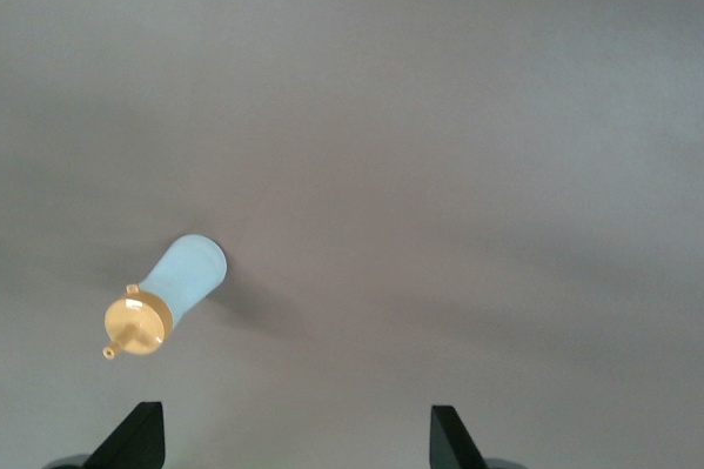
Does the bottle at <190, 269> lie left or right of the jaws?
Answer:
left
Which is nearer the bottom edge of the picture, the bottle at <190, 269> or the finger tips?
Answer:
the finger tips
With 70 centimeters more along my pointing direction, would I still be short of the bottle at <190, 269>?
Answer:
no
